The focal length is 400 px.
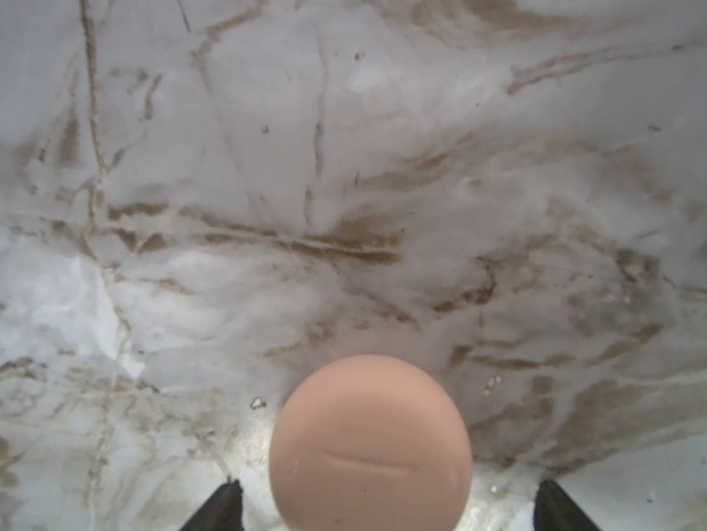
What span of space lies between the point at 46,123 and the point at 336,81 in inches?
3.08

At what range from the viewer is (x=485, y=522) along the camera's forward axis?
10.8cm

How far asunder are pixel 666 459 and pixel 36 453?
0.583 feet

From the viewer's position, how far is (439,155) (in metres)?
0.101

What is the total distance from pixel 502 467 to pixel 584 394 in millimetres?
29

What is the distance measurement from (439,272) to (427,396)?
0.097ft

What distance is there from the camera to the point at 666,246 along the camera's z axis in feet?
0.310

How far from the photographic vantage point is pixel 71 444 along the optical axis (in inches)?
4.91

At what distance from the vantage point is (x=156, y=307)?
11.6 cm

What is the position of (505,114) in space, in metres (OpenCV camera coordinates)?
(0.038, -0.035, 0.097)

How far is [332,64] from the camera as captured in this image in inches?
4.04

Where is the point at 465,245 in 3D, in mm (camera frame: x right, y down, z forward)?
(29, -5, 102)

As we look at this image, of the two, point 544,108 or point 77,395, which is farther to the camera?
point 77,395

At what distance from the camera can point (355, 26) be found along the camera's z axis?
3.97 inches

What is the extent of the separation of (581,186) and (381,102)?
0.054 m

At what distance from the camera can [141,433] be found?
0.397ft

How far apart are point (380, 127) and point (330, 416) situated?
2.63 inches

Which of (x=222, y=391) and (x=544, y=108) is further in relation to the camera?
(x=222, y=391)

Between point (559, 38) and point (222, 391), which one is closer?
point (559, 38)

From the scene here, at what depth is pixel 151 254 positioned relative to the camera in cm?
11.5

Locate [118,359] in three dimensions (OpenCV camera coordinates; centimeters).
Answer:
(-6.5, 2.5, 12.0)
